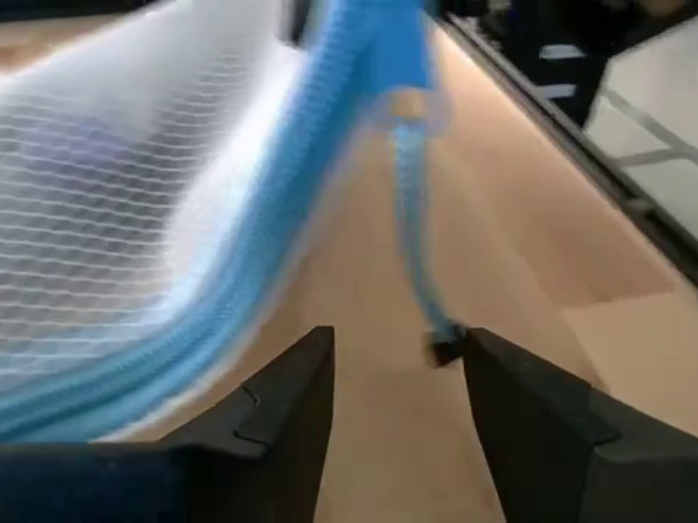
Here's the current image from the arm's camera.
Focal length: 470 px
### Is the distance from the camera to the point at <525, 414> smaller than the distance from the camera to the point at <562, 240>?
yes

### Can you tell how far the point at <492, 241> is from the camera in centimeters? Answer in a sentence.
The depth is 18.7 cm.

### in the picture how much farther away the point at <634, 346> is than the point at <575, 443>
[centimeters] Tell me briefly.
8.8 cm more distance.

